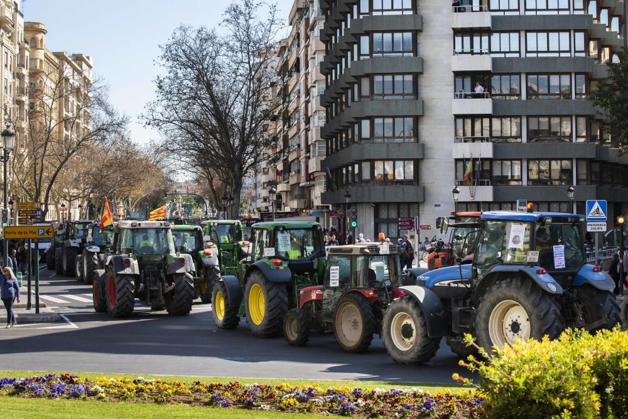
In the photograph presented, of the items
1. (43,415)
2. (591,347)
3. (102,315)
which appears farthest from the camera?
(102,315)

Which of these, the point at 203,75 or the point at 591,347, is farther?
the point at 203,75

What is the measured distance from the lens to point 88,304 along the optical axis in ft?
95.8

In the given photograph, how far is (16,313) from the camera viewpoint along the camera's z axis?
2519 centimetres

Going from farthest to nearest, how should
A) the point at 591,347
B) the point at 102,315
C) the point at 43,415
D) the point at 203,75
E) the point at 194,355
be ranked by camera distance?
1. the point at 203,75
2. the point at 102,315
3. the point at 194,355
4. the point at 43,415
5. the point at 591,347

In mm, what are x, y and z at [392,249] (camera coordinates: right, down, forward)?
(1536, 777, 17734)

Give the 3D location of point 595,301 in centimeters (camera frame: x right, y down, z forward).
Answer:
(446, 146, 1431)

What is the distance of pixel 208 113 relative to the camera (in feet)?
201

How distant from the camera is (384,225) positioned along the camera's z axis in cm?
6231

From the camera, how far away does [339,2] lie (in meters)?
65.4

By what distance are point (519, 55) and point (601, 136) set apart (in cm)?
902

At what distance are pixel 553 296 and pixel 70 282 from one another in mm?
29772

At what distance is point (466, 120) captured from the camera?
6122cm

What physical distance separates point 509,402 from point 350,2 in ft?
193

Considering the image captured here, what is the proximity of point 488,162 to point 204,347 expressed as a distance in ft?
148

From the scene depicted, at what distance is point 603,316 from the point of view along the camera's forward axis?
14203 mm

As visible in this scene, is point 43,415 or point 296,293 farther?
point 296,293

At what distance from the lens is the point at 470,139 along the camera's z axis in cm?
6116

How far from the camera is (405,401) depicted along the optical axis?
10680 mm

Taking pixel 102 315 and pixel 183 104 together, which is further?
pixel 183 104

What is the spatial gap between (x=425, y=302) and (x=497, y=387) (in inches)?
332

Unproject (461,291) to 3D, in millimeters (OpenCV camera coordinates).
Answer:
(2536, 1417, 15547)

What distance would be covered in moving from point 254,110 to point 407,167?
11.1m
